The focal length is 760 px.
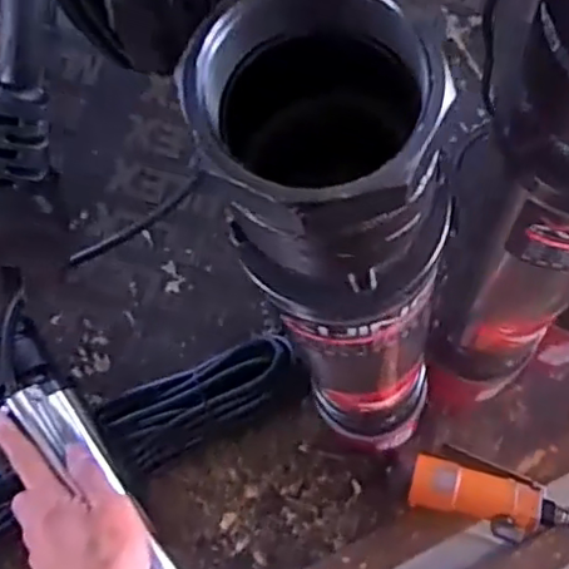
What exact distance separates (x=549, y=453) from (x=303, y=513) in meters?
0.218

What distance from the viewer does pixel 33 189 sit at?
0.167 metres

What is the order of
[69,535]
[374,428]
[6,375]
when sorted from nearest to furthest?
1. [374,428]
2. [69,535]
3. [6,375]

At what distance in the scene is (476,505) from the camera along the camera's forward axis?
0.595 metres

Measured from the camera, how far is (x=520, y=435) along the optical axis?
0.635m

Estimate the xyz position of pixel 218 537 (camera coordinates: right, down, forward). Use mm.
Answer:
(-55, 216, 648)

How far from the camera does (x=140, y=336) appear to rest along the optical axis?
71.0 centimetres

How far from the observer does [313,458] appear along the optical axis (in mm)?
649

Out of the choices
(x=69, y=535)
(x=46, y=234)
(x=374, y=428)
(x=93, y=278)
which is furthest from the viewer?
(x=93, y=278)

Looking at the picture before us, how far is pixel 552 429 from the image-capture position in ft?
2.079

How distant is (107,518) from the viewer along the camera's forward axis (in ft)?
1.753

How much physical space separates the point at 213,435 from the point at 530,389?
0.280 meters

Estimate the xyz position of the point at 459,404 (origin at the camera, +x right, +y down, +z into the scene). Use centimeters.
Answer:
(15.2, 10.5, 64.2)

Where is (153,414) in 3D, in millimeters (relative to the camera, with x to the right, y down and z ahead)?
(-104, 106, 630)

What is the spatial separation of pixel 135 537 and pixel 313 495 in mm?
167

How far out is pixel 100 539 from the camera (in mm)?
529

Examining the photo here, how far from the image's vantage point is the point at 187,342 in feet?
2.311

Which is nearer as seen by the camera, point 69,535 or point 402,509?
point 69,535

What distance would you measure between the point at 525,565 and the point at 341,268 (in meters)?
0.499

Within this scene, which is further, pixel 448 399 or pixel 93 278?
pixel 93 278

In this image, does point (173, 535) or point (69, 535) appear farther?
point (173, 535)

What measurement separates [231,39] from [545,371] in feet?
1.824

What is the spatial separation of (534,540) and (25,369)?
0.432m
